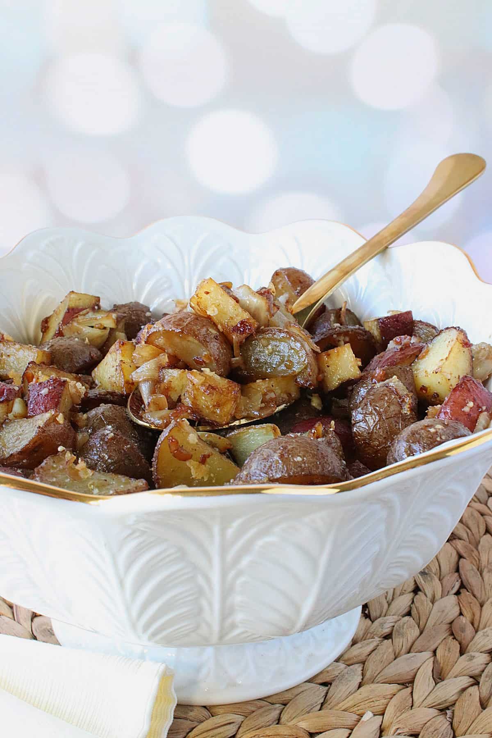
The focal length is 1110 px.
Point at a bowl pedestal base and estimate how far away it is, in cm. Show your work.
Position in the image: (231, 660)
Opposite edges: (62, 645), (339, 654)
Span in the image = √((339 − 62)² + (654 − 645)²) = 277 px
Actual span ≈ 10.9 cm
Depth = focal length × actual span / span in the image = 1110 × 10.9 / 277 = 43.7 cm
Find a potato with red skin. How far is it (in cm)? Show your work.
Position in the image: (84, 477)
Opposite edges: (35, 468), (146, 489)
Span in the image = √((146 − 35)² + (489 − 468)²) = 113 px
Actual span ≈ 4.1 cm
Depth = focal length × actual span / span in the image = 1110 × 4.1 / 113 = 40.3 cm
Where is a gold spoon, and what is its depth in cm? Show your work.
Position in the image: (348, 265)
Opposite edges: (150, 428), (481, 156)
Span in the image = √((481 − 150)² + (428 − 156)²) = 428 px
Actual span ≈ 21.8 cm
Depth = focal length × actual span / span in the image = 1110 × 21.8 / 428 = 56.5 cm
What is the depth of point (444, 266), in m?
0.542
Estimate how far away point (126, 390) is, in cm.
48.0
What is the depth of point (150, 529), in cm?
35.6
